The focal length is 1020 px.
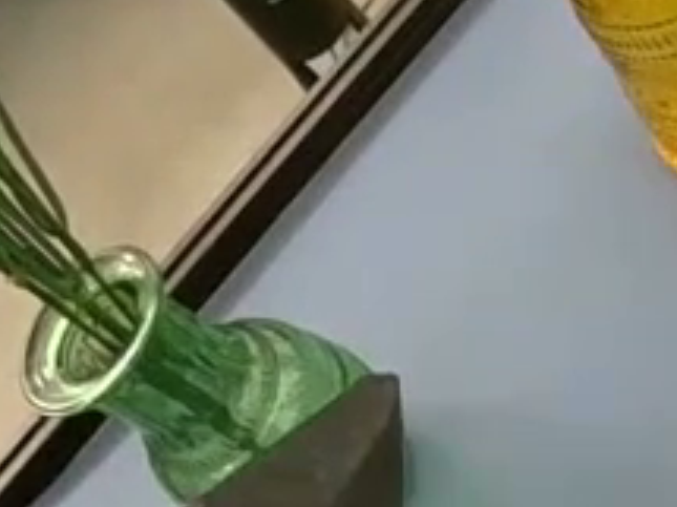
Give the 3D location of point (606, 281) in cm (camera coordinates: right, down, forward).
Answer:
(9.6, 1.0, 35.6)

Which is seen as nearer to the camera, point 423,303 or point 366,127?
point 423,303

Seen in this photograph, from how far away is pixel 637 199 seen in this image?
0.365m

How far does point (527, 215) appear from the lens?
0.392 m

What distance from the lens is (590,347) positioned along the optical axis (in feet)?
1.138

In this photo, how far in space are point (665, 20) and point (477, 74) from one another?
161mm

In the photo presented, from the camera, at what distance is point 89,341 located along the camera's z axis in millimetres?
287

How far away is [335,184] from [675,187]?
16.1cm

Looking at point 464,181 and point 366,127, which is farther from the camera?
point 366,127

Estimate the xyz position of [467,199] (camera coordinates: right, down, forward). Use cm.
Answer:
(5.4, -2.2, 41.3)

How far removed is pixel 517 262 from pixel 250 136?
1590mm

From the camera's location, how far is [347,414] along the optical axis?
0.096 metres

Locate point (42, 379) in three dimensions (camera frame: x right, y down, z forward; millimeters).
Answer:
(-78, 34, 286)

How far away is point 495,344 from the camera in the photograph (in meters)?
0.370

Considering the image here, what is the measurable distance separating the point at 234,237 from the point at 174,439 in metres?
0.176

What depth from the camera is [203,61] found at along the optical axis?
7.075 ft

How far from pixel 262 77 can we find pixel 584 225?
169.4 cm

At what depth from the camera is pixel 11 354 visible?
200.6 centimetres

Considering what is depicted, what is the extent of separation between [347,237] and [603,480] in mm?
164

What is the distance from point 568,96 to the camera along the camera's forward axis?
1.344 feet
